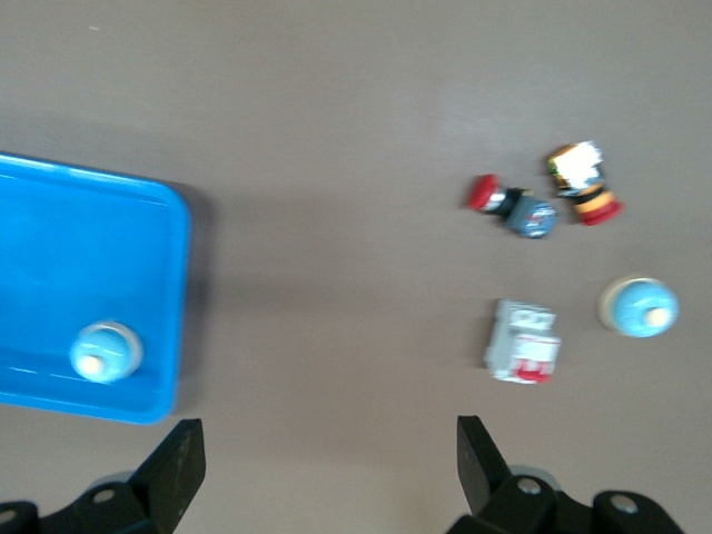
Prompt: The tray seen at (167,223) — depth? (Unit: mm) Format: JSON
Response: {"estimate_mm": 437}

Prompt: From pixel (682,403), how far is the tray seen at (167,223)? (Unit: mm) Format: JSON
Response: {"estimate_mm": 599}

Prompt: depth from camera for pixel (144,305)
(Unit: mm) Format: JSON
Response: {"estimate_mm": 460}

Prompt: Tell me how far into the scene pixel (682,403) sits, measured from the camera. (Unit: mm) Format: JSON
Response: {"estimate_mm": 485}

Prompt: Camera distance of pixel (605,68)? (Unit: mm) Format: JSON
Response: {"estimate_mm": 405}

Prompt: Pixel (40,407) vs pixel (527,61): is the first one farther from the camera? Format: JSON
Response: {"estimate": true}

